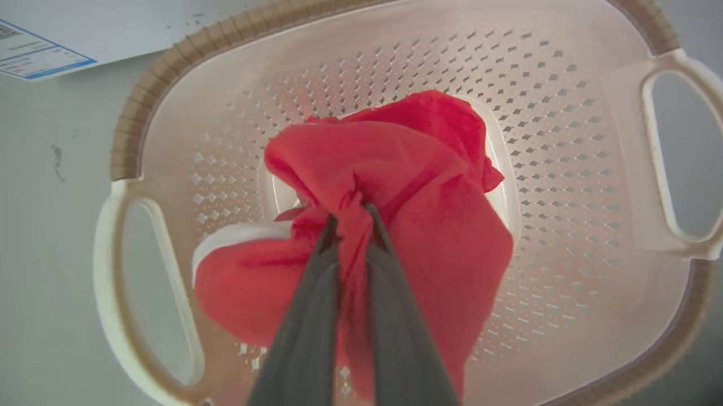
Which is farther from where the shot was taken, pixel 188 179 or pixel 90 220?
pixel 90 220

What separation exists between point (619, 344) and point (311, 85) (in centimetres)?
26.6

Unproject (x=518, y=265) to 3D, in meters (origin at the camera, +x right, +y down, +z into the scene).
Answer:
(0.159, 0.070, 0.276)

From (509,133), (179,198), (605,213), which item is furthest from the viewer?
(509,133)

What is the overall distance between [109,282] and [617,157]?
299mm

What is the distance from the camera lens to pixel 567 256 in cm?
24.0

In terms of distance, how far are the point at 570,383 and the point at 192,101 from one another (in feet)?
0.871

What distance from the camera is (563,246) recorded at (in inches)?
9.69

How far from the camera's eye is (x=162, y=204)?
0.135 meters

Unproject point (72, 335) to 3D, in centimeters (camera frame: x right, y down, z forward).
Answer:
(-33.1, 16.1, 29.8)

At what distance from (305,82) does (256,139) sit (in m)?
0.057

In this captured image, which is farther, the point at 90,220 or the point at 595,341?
the point at 90,220

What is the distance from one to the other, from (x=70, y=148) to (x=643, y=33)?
50.6 cm

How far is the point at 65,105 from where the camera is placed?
0.941ft

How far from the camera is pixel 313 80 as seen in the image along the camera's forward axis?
193mm

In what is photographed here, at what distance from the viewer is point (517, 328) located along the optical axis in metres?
0.211

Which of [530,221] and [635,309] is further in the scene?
[530,221]

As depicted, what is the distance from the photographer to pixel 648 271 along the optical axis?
0.177 metres

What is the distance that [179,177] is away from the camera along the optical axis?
0.489ft

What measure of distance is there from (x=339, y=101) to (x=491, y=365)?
0.226 metres

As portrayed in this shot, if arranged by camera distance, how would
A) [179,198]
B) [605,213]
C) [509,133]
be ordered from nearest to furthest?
[179,198], [605,213], [509,133]

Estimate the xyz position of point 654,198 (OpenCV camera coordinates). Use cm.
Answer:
(19.5, 0.2, 17.4)

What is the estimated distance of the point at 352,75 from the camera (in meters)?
0.201
